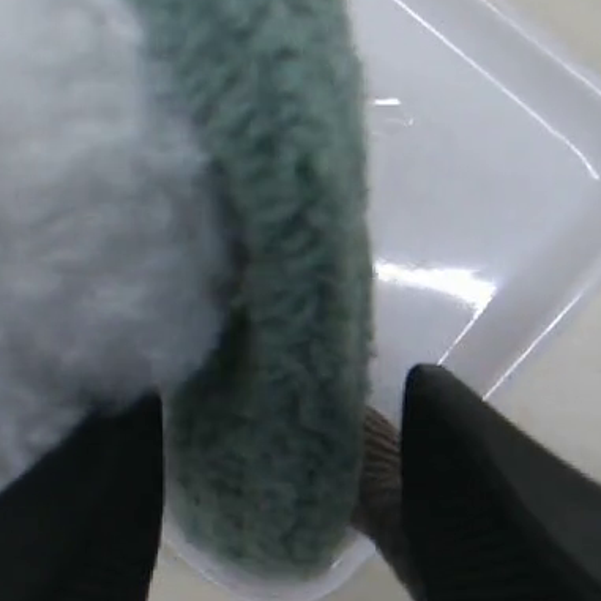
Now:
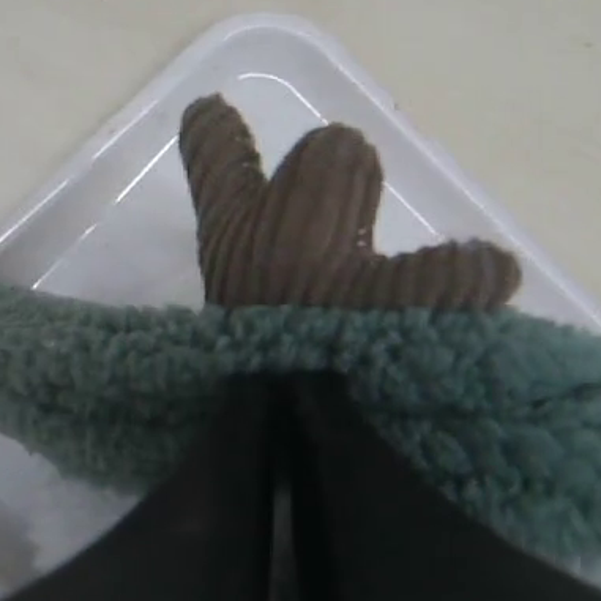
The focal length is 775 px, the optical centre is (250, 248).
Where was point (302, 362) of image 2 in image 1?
moved
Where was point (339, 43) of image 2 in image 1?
out of view
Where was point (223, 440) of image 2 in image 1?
on the gripper
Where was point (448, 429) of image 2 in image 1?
moved
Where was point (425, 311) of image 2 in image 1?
moved
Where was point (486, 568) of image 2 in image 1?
on the gripper
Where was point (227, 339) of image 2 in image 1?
moved
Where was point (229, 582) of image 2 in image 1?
on the gripper
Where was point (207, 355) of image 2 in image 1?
moved
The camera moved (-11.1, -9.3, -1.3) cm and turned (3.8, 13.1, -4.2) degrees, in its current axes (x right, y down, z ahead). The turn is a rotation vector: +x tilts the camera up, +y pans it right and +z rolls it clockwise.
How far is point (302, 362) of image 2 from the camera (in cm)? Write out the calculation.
In image 1: it moved, so can't triangulate
Depth ≈ 11.5 cm
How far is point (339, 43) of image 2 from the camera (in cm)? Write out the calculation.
In image 1: out of view, so can't triangulate
Depth ≈ 26.7 cm
